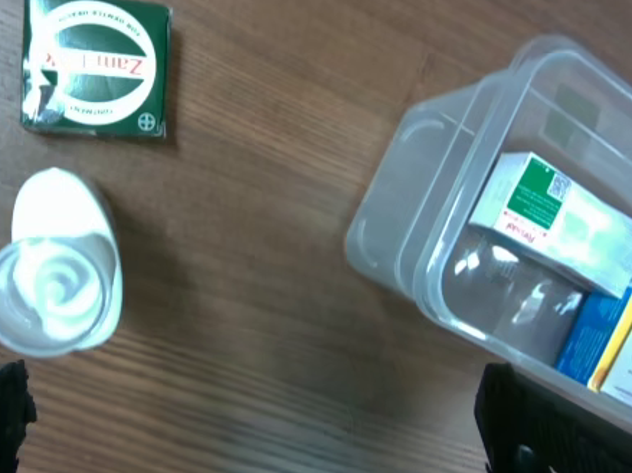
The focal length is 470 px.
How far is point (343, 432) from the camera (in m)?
0.291
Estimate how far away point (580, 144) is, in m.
0.258
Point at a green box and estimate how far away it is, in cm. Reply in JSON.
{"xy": [97, 46], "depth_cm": 21.1}
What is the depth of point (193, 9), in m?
0.248
